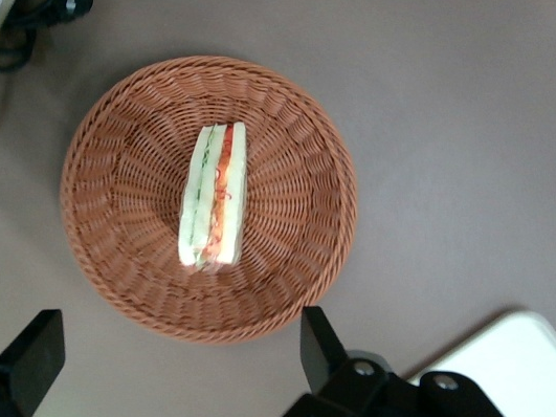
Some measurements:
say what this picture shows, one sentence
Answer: A top-down view of a wrapped sandwich in a round woven basket on a plain grey surface, with black gripper parts at the bottom edge.
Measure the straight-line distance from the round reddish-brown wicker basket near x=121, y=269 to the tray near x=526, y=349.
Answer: 480 mm.
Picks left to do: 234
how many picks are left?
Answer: 234 picks
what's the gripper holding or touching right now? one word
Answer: Nothing
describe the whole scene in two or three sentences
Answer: A round reddish-brown woven basket sits on a smooth grey surface with a wrapped white-bread sandwich inside it, showing orange and green filling. Black gripper fingers come in from the bottom edge. Part of a white object with rounded corners is at the lower right, and something dark is at the top left corner.
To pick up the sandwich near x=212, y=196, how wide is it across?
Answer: 57 mm.
